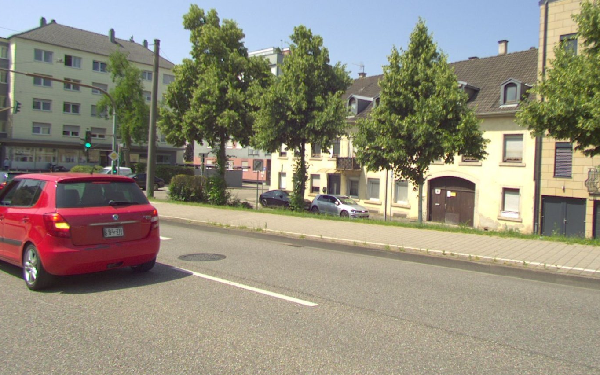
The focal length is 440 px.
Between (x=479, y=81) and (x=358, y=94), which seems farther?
(x=358, y=94)

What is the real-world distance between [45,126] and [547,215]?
54447mm

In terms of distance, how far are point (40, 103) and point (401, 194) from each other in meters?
46.2

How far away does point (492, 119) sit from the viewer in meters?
24.1

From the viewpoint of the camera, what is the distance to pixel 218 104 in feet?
79.5

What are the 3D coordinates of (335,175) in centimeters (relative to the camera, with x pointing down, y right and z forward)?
(-88, 272, 3331)

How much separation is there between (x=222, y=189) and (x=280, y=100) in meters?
8.59

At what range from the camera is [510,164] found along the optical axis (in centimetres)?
2339

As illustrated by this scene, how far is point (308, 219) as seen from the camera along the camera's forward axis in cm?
1421

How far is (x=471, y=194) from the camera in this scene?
25.5m

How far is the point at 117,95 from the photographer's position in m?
49.8

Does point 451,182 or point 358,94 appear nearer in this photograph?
point 451,182

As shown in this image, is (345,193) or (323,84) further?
(345,193)

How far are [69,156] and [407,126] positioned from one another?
55.4m

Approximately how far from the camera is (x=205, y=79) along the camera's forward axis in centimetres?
2504

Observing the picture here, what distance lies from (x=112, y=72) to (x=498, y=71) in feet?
163

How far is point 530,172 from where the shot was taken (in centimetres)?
2267

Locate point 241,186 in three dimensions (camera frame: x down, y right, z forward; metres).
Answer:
(-0.18, -7.97, 60.06)

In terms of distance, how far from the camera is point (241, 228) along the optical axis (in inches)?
486

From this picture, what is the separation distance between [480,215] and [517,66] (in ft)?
33.2

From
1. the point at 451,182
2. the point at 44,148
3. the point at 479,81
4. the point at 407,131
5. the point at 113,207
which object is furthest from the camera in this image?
the point at 44,148

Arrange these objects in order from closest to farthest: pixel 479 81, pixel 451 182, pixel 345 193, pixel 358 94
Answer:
1. pixel 451 182
2. pixel 479 81
3. pixel 345 193
4. pixel 358 94

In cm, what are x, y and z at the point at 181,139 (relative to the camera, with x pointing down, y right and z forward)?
(-276, -698, 2605)
